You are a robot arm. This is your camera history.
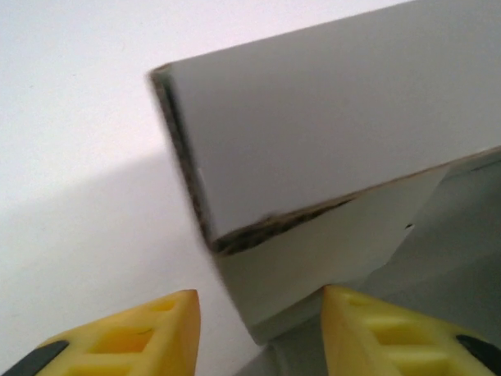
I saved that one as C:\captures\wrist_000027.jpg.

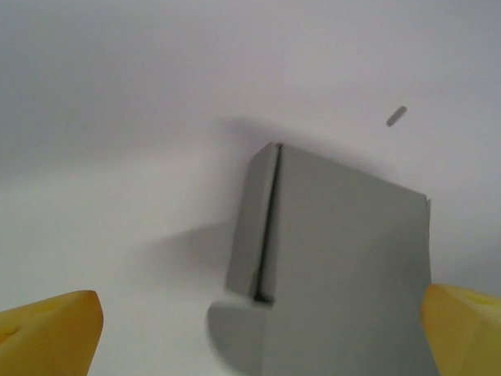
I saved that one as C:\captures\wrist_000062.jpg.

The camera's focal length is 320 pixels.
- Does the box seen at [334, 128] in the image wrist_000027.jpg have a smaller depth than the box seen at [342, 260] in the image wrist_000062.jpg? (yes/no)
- Yes.
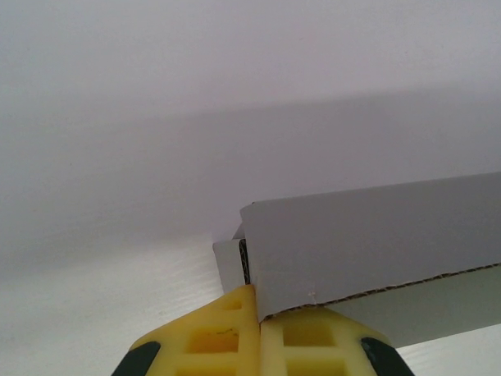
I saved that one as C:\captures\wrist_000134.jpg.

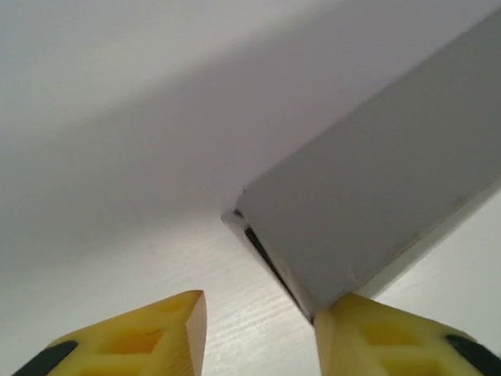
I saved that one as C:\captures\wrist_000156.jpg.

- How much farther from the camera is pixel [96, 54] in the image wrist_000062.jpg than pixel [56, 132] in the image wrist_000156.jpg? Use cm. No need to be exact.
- 4 centimetres.
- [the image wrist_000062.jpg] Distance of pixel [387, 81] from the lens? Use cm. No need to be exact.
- 35 centimetres.
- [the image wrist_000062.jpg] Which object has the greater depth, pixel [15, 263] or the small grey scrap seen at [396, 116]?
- The small grey scrap seen at [396, 116].
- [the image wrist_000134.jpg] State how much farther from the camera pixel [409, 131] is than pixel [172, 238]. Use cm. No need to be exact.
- 4 centimetres.
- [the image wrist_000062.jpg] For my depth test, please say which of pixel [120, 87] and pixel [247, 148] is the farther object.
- Pixel [247, 148].
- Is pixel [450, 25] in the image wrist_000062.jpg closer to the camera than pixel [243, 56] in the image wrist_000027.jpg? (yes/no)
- No.
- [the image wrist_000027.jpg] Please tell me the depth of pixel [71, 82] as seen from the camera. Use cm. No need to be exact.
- 22 centimetres.
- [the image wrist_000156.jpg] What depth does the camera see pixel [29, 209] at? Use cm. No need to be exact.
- 17 centimetres.
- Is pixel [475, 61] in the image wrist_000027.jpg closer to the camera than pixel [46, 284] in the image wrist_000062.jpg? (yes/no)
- Yes.
